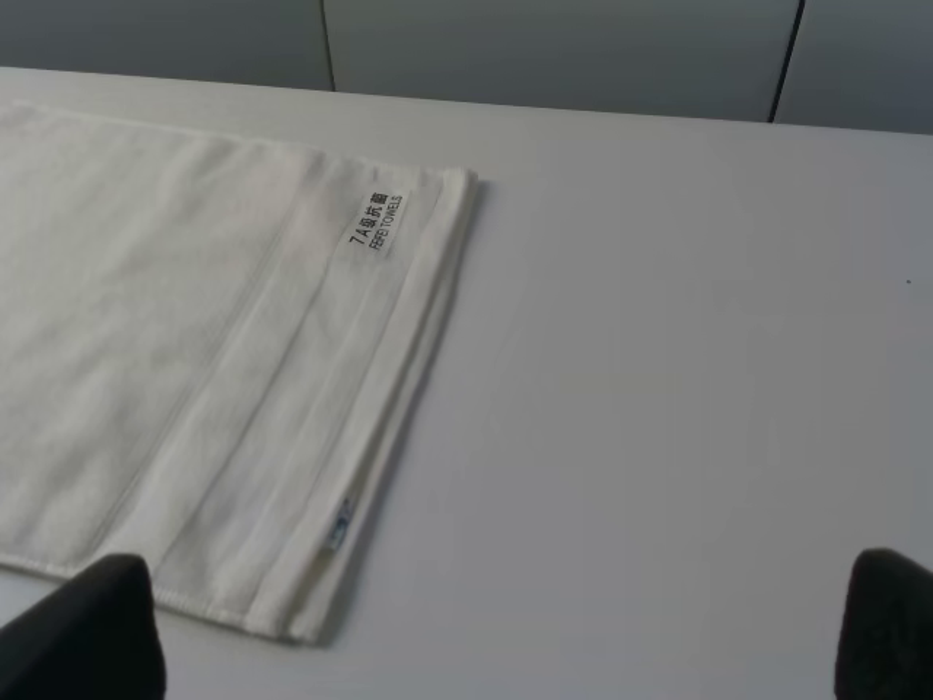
> How far to the side of the end effector does the tag seen at (x=375, y=222) lie? (Unit: inches) Spell it out.
left: two inches
> How far off is the tag seen at (x=375, y=222) from whoever took this picture? (Unit: inches) Spell it out.
twenty-two inches
